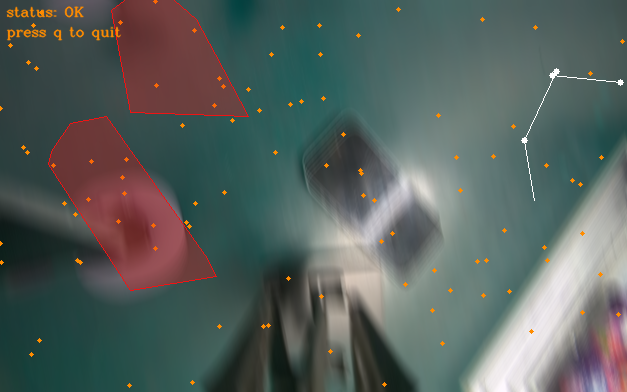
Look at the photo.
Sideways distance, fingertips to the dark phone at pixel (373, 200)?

Right: 63 millimetres

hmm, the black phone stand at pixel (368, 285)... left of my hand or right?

Right

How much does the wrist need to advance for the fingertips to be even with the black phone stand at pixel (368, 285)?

Roughly 89 millimetres

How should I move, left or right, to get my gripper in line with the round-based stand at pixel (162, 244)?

Left

